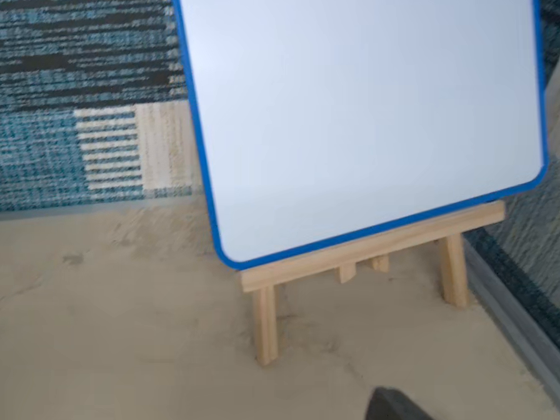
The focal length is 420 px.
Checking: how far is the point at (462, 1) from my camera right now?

Approximately 14.3 inches

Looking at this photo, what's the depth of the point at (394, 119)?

Approximately 14.0 inches

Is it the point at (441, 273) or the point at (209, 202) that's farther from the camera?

The point at (441, 273)

